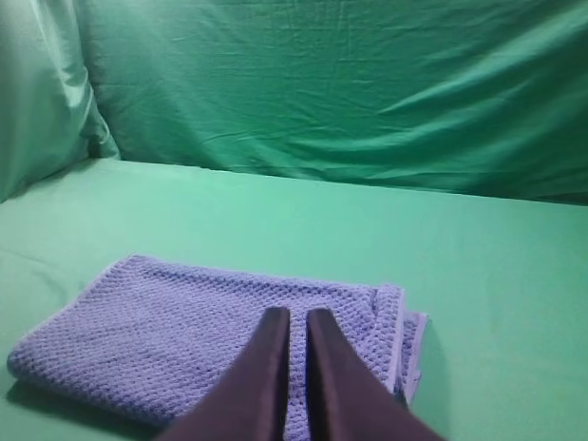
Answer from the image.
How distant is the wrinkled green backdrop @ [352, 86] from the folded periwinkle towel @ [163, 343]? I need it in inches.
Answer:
The distance is about 19.3 in.
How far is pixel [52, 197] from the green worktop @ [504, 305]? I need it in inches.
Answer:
About 26.7 in.
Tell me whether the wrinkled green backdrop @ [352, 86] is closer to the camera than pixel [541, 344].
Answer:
No.
